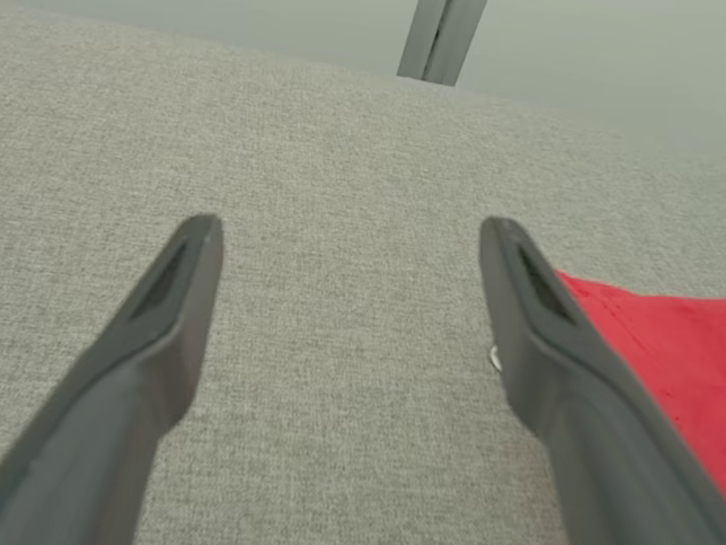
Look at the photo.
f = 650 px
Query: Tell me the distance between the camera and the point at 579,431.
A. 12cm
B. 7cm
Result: B. 7cm
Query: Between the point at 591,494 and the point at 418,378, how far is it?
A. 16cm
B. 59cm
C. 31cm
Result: A. 16cm
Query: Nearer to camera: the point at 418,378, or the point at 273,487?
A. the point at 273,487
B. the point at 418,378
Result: A. the point at 273,487
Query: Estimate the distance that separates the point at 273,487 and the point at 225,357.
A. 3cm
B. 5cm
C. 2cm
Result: B. 5cm
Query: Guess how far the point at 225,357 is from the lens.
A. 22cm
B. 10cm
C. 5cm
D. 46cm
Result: A. 22cm
